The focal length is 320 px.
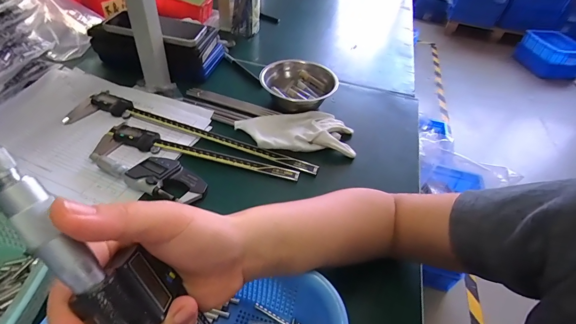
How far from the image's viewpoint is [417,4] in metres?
2.46

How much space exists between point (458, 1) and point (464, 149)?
1.18 metres

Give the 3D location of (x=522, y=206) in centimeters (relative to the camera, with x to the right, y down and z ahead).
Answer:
(16.8, 3.2, 23.0)

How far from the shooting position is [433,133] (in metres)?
1.49

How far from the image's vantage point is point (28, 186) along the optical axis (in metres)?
0.14

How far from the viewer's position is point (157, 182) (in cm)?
38.9

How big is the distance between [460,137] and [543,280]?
6.089ft

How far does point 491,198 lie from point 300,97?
343mm

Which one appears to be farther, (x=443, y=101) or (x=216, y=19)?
(x=443, y=101)

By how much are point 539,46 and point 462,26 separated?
512 millimetres

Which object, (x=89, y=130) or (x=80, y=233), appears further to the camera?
(x=89, y=130)

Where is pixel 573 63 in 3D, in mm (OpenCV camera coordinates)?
(1739, -600, 1949)

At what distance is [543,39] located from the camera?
7.026 ft

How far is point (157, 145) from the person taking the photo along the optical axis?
1.487 feet

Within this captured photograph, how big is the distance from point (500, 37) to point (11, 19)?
2803 millimetres

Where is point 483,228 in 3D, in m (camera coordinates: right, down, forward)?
(0.149, 0.051, 0.245)

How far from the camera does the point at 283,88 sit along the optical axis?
56.3 centimetres

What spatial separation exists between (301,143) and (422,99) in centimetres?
157.3

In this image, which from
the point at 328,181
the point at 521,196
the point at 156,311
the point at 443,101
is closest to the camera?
the point at 156,311

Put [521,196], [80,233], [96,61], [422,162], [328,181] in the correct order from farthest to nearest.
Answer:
[422,162]
[96,61]
[328,181]
[521,196]
[80,233]

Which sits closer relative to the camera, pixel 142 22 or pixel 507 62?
pixel 142 22

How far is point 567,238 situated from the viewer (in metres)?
0.20

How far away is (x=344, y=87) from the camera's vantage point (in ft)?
2.00
